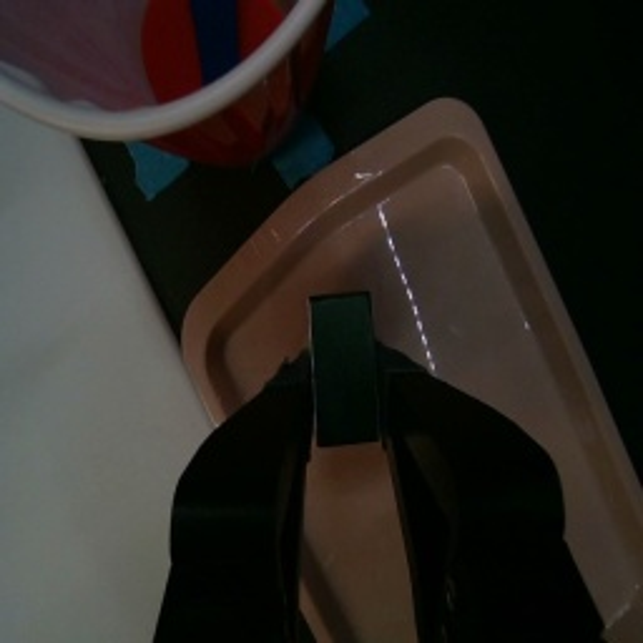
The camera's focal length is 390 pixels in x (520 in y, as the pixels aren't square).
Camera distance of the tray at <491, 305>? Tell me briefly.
18 centimeters, roughly.
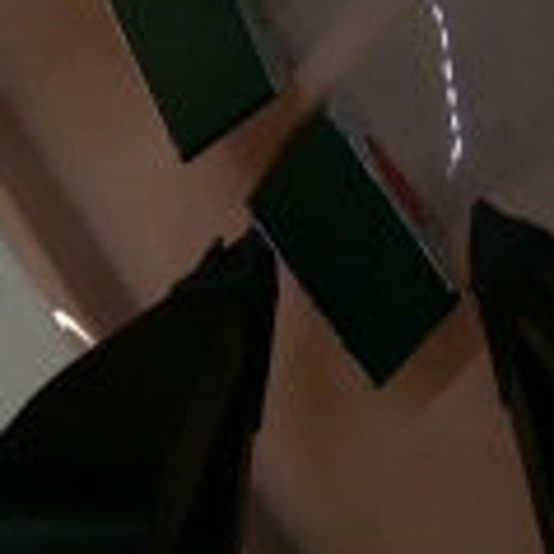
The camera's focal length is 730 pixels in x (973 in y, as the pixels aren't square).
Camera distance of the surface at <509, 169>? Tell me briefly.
16 centimeters, roughly.
